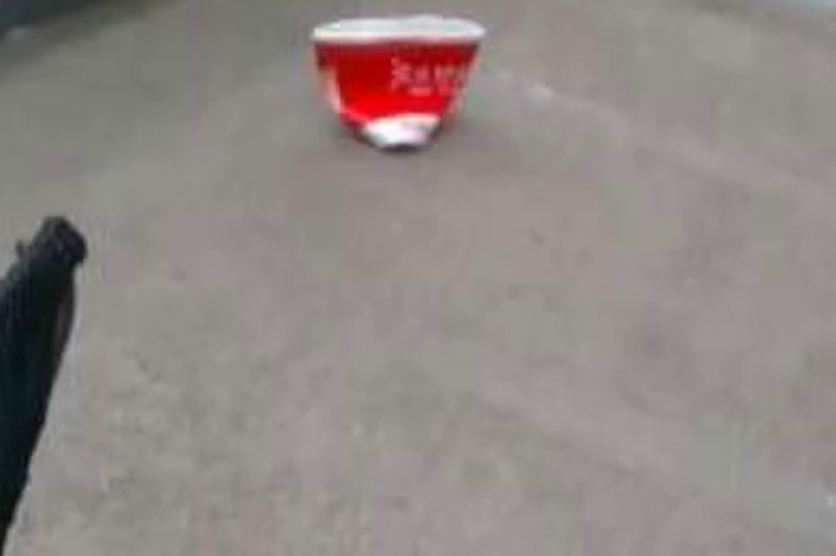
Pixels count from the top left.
How long is the crushed red cup at pixel 396,73 at its longest point (m)? Roughly is fine.
0.13 meters
